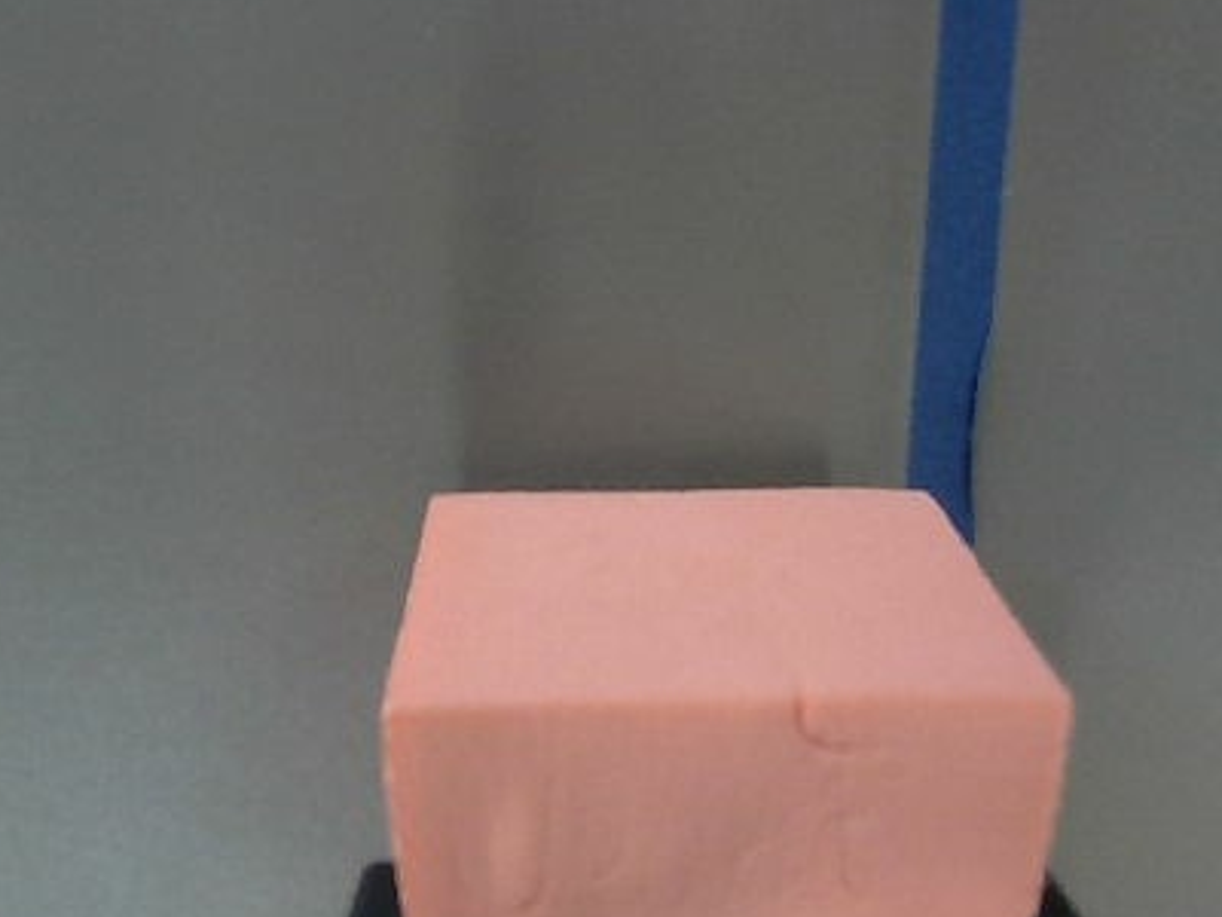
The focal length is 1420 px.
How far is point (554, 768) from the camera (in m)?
0.122
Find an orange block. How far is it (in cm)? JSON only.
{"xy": [725, 750], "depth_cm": 12.1}
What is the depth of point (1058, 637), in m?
0.192
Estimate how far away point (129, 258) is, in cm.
17.7
